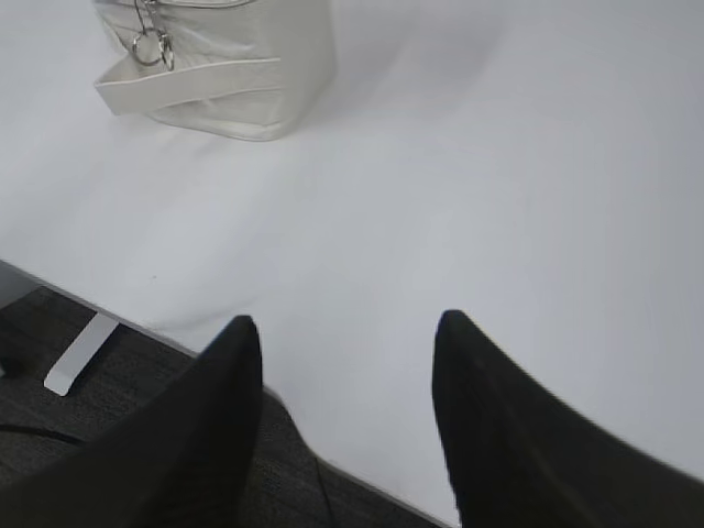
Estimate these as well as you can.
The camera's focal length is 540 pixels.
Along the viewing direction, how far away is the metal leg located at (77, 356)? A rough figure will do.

about 1285 mm

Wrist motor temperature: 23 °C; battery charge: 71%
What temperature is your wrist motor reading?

My wrist motor is reading 23 °C.

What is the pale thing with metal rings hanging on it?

It looks like a cream-coloured bag or pouch.

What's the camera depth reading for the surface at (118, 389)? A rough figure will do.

about 1241 mm

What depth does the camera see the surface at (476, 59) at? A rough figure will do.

about 521 mm

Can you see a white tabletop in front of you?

Yes, I can.

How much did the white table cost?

I can't tell from the photo.

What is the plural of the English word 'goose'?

The plural of 'goose' is 'geese'.

